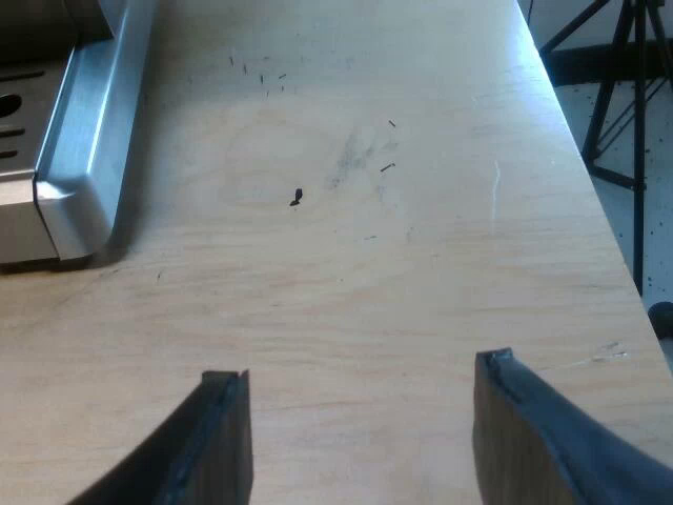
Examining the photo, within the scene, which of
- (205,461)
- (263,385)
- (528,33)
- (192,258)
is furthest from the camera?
(528,33)

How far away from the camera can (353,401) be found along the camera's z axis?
289 mm

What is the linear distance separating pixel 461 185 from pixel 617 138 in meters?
1.161

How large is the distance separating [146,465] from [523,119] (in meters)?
0.348

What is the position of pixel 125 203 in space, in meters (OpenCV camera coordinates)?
(-0.129, -0.035, 0.378)

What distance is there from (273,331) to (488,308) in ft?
0.344

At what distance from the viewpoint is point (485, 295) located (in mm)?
315

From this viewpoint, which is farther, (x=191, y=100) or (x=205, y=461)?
(x=191, y=100)

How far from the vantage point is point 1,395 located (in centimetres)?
30.9

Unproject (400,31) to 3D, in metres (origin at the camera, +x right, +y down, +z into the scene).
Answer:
(0.038, -0.163, 0.452)

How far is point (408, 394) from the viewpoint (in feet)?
0.945

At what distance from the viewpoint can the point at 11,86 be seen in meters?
0.361

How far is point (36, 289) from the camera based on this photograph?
34.6 cm

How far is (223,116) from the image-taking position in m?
0.416

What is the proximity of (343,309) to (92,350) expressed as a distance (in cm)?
12.6

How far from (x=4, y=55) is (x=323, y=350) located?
0.854ft

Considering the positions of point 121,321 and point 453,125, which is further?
point 453,125

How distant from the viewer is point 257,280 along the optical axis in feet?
1.098

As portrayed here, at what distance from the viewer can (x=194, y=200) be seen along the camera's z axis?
0.374 metres

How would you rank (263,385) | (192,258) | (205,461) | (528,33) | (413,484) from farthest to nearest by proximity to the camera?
1. (528,33)
2. (192,258)
3. (263,385)
4. (413,484)
5. (205,461)

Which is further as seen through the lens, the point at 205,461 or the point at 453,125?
the point at 453,125

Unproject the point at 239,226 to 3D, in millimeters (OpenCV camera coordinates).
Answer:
(-60, -21, 358)

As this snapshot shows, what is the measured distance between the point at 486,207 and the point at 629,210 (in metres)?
1.072
